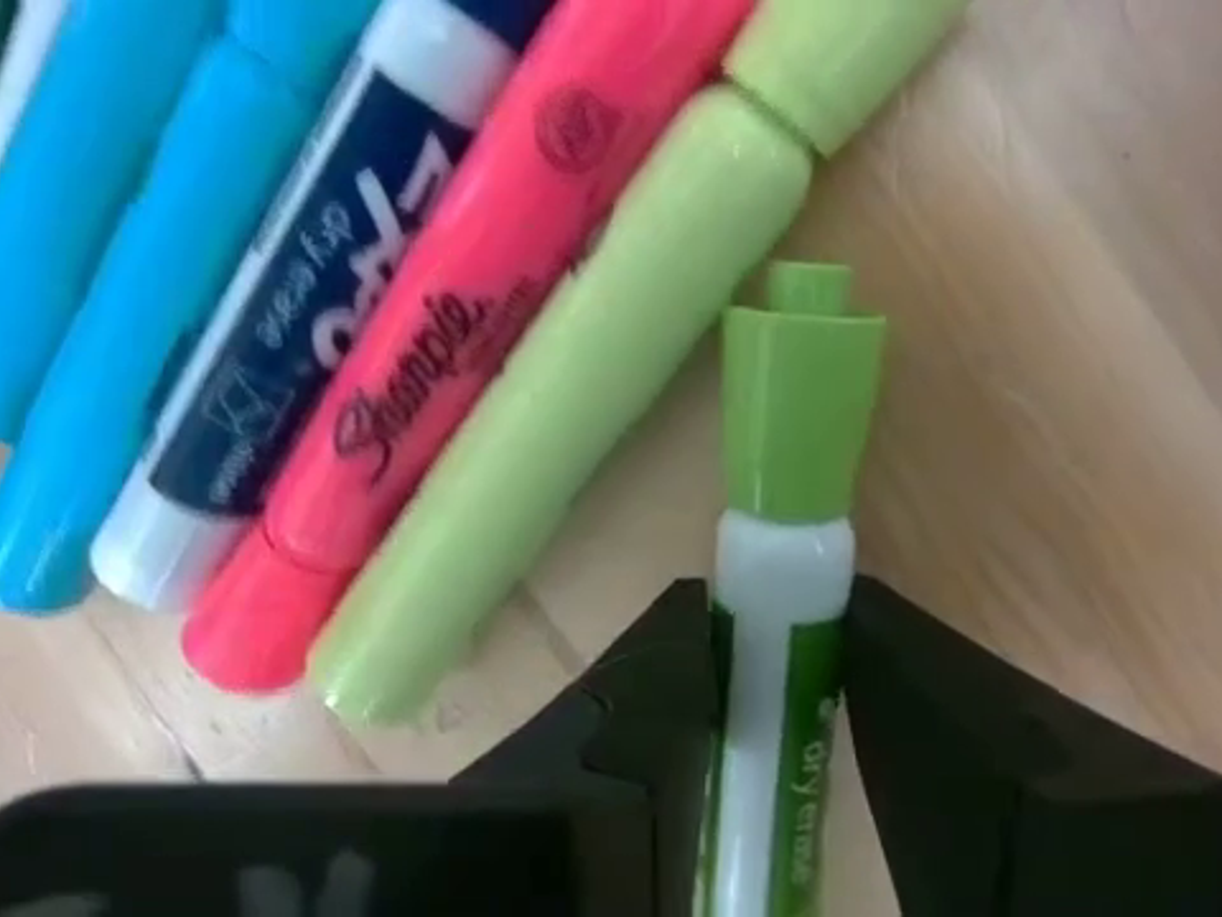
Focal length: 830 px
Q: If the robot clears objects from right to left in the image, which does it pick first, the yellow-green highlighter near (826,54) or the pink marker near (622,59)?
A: the yellow-green highlighter
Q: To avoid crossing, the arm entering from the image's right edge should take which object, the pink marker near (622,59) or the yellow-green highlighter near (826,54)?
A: the yellow-green highlighter
